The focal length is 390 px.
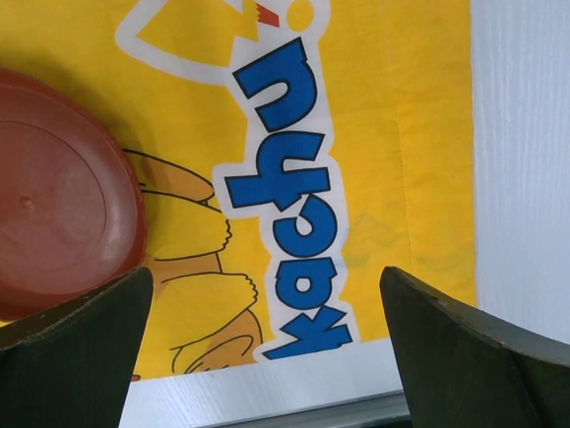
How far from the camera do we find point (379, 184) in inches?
10.05

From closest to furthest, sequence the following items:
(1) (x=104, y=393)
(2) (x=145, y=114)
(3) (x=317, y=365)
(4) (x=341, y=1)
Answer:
(1) (x=104, y=393)
(4) (x=341, y=1)
(2) (x=145, y=114)
(3) (x=317, y=365)

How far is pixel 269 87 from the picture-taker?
0.753 feet

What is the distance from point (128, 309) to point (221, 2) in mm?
172

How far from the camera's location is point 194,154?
0.800 feet

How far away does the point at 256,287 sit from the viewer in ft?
0.937

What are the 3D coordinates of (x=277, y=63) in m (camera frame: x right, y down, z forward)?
(-0.005, -0.087, 0.224)

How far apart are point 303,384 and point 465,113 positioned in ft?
0.807

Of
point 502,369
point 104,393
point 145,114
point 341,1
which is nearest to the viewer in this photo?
point 502,369

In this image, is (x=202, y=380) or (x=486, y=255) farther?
(x=202, y=380)

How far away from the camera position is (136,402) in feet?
1.096

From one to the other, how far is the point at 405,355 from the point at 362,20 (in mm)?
179

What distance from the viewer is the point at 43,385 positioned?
7.6 centimetres

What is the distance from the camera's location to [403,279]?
0.127 m

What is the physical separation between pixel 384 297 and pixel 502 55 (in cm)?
17.2

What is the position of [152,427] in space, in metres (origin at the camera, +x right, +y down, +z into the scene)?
(-0.123, 0.198, 0.349)

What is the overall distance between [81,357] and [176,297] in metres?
0.200

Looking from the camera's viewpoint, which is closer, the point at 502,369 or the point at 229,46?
the point at 502,369

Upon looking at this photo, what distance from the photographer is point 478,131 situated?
24.4 centimetres

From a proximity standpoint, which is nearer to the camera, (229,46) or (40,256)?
(229,46)

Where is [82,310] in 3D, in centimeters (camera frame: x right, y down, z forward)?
(-5.1, 2.4, 9.4)

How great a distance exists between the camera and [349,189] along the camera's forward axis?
0.256 metres

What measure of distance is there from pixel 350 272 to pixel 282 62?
0.151 meters
